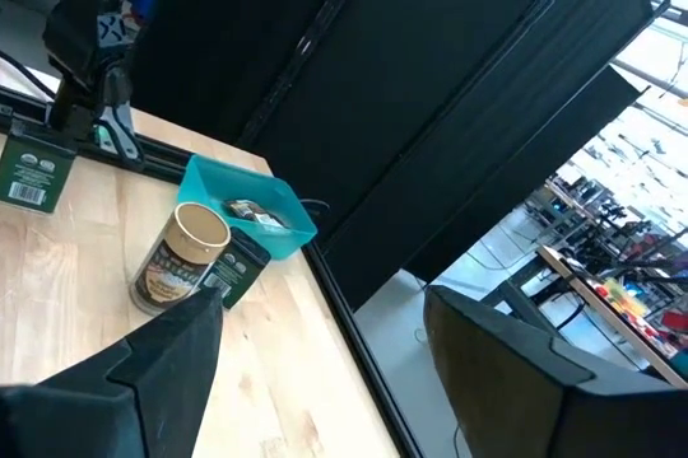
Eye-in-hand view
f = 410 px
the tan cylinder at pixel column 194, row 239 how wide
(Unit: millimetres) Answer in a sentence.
To fit around the tan cylinder at pixel column 194, row 239, the fingers should spread 54mm.

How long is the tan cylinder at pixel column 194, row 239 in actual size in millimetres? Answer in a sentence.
The length of the tan cylinder at pixel column 194, row 239 is about 119mm.

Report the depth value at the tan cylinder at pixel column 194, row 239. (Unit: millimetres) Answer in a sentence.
The distance between the lens and the tan cylinder at pixel column 194, row 239 is 361mm.

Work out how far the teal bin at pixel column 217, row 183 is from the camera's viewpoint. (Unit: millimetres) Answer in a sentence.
The estimated depth of the teal bin at pixel column 217, row 183 from the camera is 621mm.

